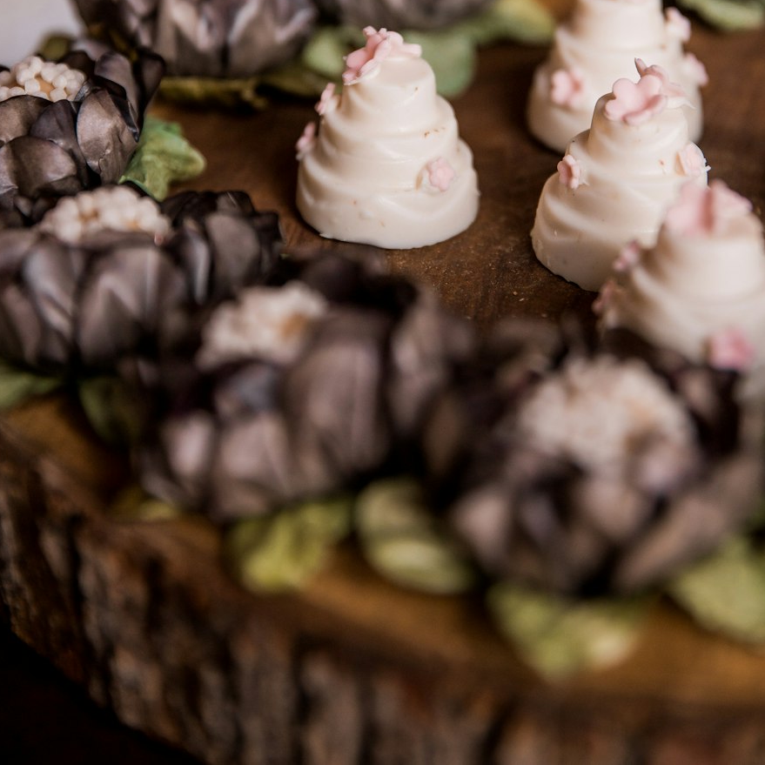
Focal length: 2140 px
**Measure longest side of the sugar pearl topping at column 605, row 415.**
~0.032 m

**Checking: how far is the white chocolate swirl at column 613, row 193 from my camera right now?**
~0.476 m

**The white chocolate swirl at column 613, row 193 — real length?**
~0.046 m

